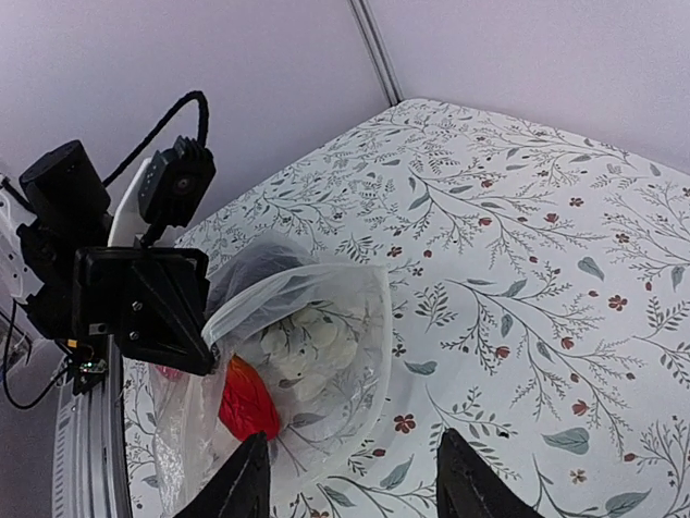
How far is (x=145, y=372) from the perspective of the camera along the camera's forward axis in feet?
1.350

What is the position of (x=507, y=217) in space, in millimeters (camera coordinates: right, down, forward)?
(176, -45, 374)

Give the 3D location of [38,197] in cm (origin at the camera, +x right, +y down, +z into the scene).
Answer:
(-22.0, -4.4, 20.1)

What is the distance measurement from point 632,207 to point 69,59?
0.866 metres

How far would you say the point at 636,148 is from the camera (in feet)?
1.214

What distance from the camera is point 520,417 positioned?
8.79 inches

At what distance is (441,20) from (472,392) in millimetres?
590

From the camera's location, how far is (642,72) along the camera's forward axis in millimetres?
300

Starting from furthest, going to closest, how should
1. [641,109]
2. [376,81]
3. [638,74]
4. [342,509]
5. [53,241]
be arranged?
[376,81], [641,109], [638,74], [53,241], [342,509]

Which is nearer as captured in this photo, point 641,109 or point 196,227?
point 641,109

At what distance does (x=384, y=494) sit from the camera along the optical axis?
22.0 centimetres

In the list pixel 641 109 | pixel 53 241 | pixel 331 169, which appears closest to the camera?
pixel 53 241

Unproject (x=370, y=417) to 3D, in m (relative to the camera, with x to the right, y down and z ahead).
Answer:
(0.020, 0.122, 0.269)

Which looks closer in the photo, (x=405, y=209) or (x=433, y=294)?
(x=433, y=294)

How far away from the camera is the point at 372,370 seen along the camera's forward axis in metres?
0.303

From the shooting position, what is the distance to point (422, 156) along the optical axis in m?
0.543

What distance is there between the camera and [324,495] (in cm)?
23.4

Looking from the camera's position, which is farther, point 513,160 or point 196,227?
point 196,227

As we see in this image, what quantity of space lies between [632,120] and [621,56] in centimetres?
8.6

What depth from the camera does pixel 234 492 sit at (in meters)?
0.065

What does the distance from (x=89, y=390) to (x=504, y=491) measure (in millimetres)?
562

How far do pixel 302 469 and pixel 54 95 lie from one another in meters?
0.708

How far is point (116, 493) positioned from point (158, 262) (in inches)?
11.01
